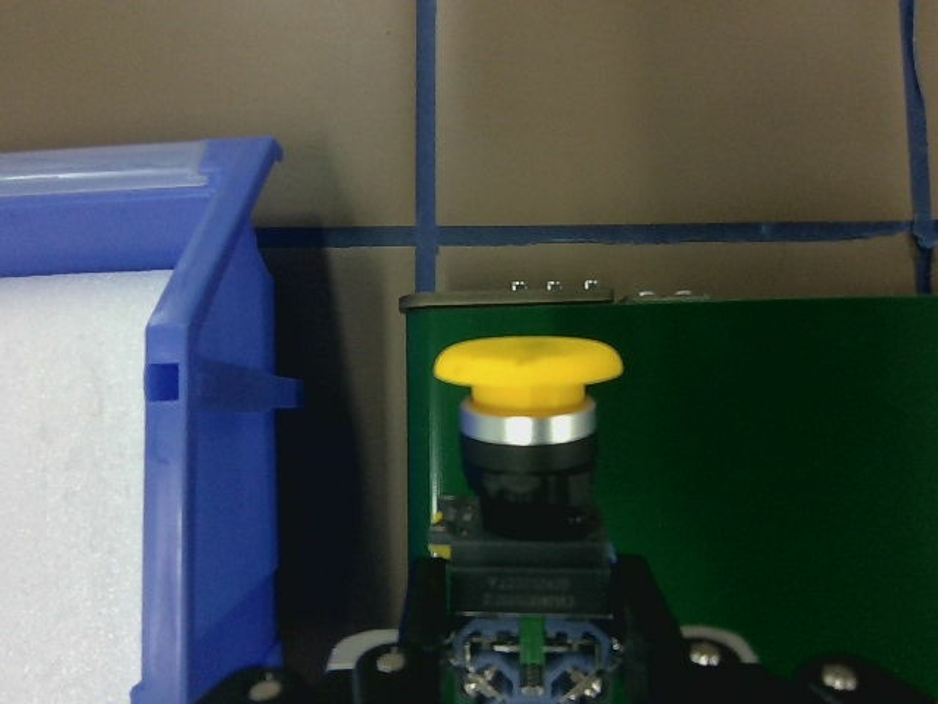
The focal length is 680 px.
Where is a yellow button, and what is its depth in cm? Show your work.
Location: (516, 374)
Opposite edges: (436, 376), (617, 376)
Apparent size = 617 - 436 = 181 px
Actual size ≈ 4.0 cm
Depth = focal length × actual size / apparent size = 680 × 4.0 / 181 = 15.0 cm
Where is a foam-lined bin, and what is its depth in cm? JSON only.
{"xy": [164, 209], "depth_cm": 26.5}
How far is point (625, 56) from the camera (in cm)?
33.7
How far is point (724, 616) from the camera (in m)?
0.245
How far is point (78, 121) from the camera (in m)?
0.332
